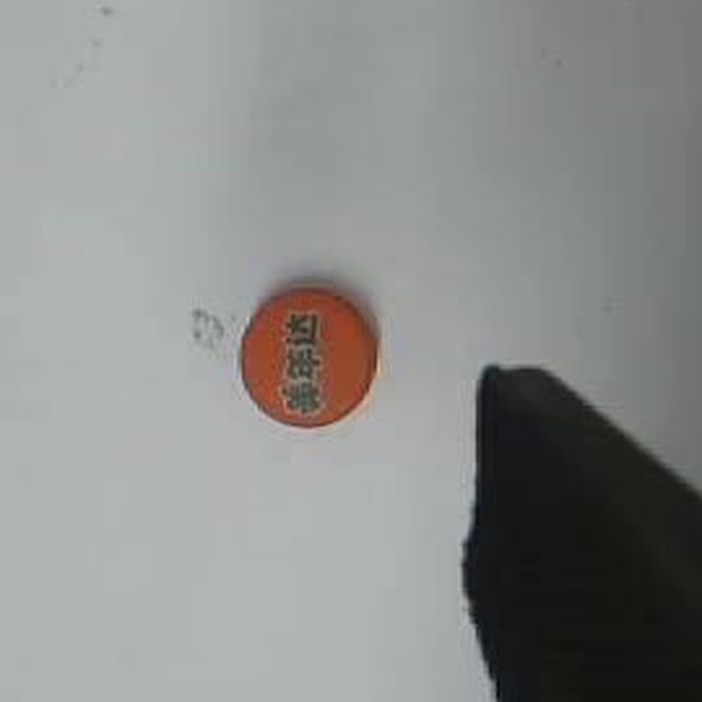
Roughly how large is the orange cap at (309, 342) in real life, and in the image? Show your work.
Real size ≈ 3.0 cm
Endpoints: (309, 287), (309, 427)
Apparent size = 427 - 287 = 140 px
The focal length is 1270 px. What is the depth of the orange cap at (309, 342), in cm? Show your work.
Depth = focal length · real size / apparent size = 1270 · 3.0 / 140 = 27.2 cm
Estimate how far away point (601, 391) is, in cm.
26.9
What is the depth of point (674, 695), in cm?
7.8
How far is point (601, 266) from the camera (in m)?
0.269
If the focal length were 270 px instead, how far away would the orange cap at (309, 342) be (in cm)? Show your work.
Depth = focal length · real size / apparent size = 270 · 3.0 / 140 = 5.8 cm
